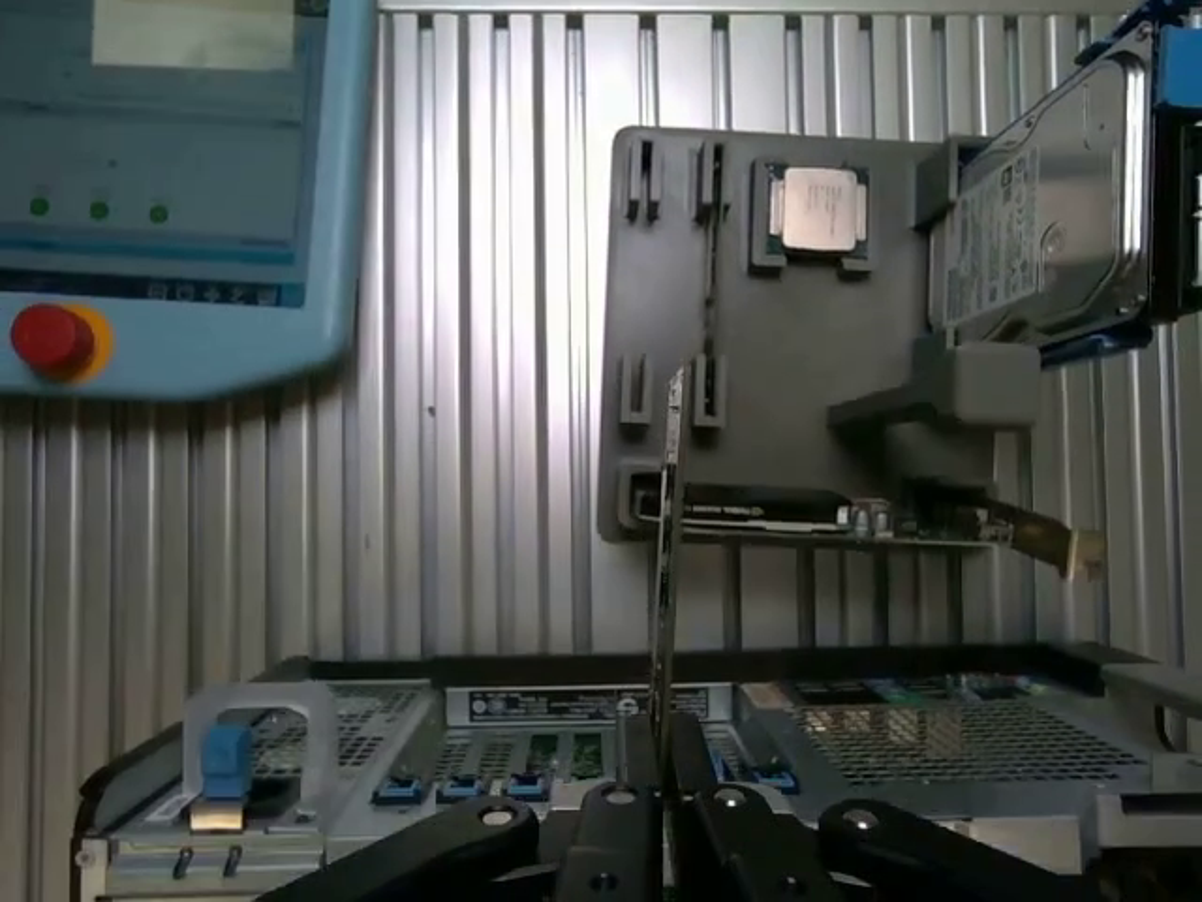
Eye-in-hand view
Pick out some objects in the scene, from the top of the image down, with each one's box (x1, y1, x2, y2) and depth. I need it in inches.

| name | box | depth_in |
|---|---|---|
| silver hard drive | [930, 34, 1151, 344] | 11.2 |
| metal server chassis | [73, 646, 1202, 902] | 9.6 |

